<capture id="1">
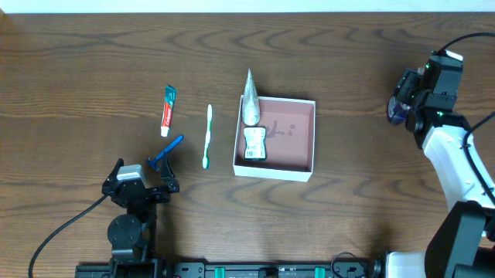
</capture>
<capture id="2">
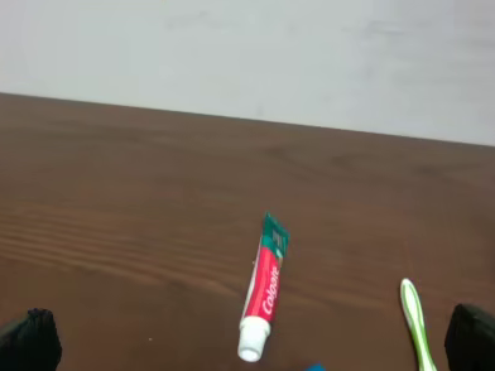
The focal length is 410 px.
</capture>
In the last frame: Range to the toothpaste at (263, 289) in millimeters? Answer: 305
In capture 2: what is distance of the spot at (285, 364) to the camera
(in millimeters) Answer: 277
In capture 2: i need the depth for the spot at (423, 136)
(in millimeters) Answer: 601
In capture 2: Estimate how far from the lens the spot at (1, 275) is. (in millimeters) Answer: 329
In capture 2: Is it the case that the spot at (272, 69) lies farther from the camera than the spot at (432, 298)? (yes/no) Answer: yes
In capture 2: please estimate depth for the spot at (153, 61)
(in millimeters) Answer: 595
